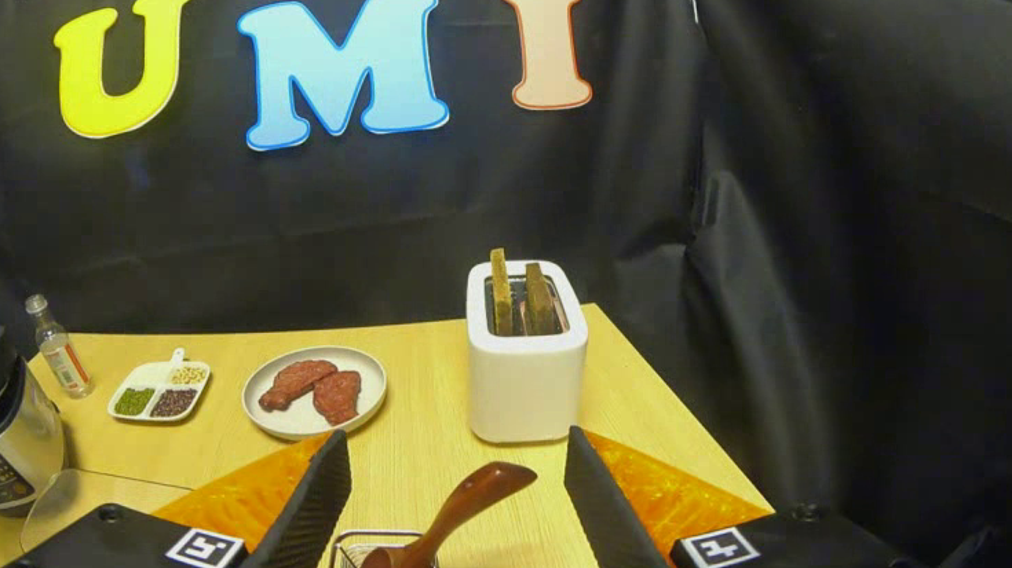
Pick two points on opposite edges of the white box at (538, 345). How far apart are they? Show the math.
Actual size ≈ 11.7 cm
Edges: (468, 347), (586, 344)
Size in the image = √((586 − 468)² + (347 − 344)²) = 118 px
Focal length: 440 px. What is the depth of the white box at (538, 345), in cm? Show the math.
Distance from the camera = focal length × actual size / size in the image = 440 × 11.7 / 118 = 43.6 cm
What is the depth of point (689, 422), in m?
0.444
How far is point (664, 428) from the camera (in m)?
0.444
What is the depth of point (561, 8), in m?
0.742
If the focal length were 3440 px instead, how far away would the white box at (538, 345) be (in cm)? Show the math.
Distance from the camera = focal length × actual size / size in the image = 3440 × 11.7 / 118 = 341.1 cm
